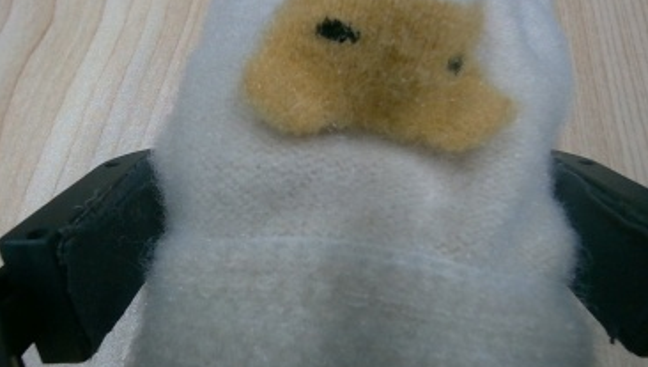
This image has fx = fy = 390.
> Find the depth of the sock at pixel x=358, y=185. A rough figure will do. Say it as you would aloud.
Seven centimetres
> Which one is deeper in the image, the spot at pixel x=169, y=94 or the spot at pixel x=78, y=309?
The spot at pixel x=169, y=94
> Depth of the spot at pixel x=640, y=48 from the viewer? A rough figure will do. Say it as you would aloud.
Thirteen centimetres
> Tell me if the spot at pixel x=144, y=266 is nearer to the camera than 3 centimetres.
Nope
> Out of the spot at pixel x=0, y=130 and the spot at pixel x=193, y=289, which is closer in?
The spot at pixel x=193, y=289
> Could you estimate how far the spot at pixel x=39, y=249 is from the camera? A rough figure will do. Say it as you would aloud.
Six centimetres
